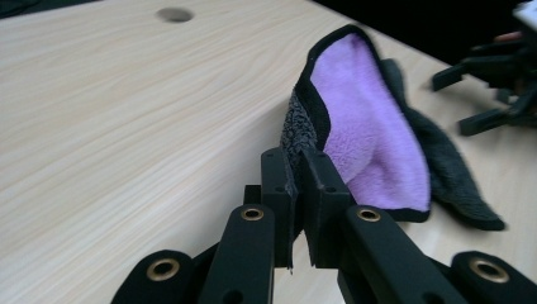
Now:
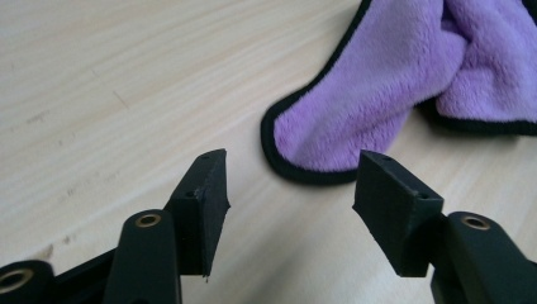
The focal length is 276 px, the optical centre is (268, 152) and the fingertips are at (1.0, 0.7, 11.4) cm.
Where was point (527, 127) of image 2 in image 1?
[411, 213]
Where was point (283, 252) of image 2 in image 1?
out of view
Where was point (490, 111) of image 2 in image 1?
[382, 200]
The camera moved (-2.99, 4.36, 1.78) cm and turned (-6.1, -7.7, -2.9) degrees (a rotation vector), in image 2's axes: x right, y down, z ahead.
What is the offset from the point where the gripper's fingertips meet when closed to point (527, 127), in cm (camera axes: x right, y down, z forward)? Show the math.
Same point in image 1: (411, 213)
Lens distortion: small
Corrected for the turn = (411, 213) rotated by (6.1, 7.7, 2.9) degrees = (455, 195)
Disparity in x = 455 - 527 = -72 px
Pixels from centre = 455 - 268 = 187 px
Depth = (focal length · move right - pixels from centre · move ahead) / disparity = (276 · (-2.99) - 187 · 1.78) / (-72) = (-825.24 - 332.86) / (-72) = -1158.1 / (-72) = 16.1 cm
Right of the camera ≈ 15.3 cm
Down from the camera ≈ -1.5 cm
From the fingertips = (right, down, depth) - fingertips = (15.3, -1.5, 16.1) - (1.0, 0.7, 11.4) = (14.3, -2.2, 4.7) cm
Would the fingertips close on that exact spot? no
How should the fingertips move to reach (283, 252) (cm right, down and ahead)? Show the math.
Same point in image 1: out of view, so can't triangulate
Estimated depth ≈ 13.7 cm
Right of the camera = (x - centre x) · depth / focal length = (283 - 268) · 13.7 / 276 = 0.7 cm
Down from the camera = (y - centre y) · depth / focal length = (252 - 152) · 13.7 / 276 = 5.0 cm
From the fingertips = (right, down, depth) - fingertips = (0.7, 5.0, 13.7) - (1.0, 0.7, 11.4) = (-0.3, 4.3, 2.3) cm
Would the fingertips close on that exact spot? no
